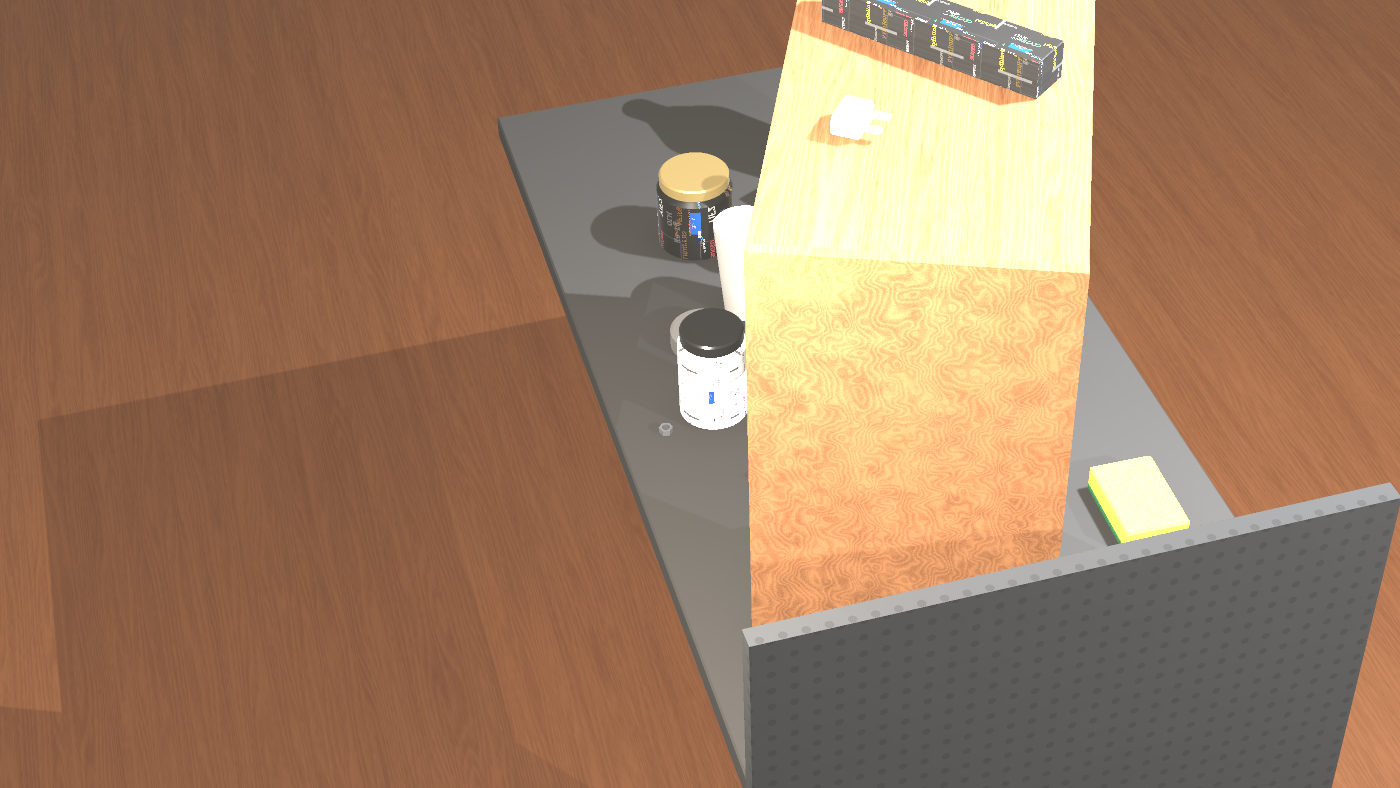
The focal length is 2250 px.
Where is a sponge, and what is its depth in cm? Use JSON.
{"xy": [1135, 499], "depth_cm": 220.1}
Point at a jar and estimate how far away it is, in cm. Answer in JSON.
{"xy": [712, 369], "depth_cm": 227.7}
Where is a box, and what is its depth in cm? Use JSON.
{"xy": [956, 39], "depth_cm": 198.4}
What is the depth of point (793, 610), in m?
2.083
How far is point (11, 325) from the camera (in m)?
3.926
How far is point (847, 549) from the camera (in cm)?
202.0
